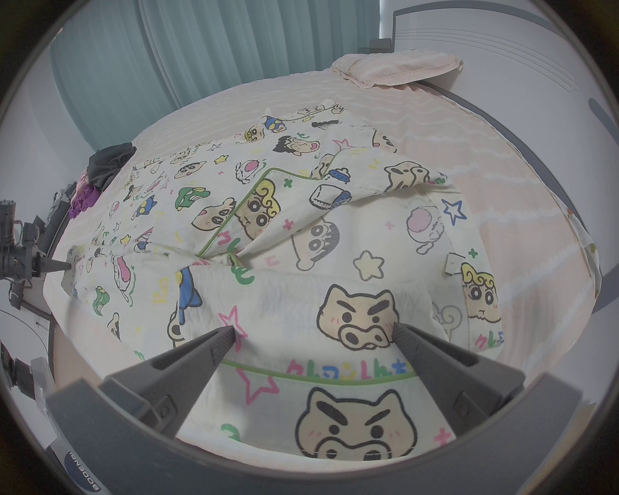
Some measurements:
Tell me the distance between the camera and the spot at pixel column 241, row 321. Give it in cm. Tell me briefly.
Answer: Roughly 8 centimetres.
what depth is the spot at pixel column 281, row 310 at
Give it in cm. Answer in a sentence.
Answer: Its depth is about 9 centimetres.
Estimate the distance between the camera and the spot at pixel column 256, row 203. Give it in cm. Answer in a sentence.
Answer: That's 13 centimetres.
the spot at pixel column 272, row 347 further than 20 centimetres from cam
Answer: No.
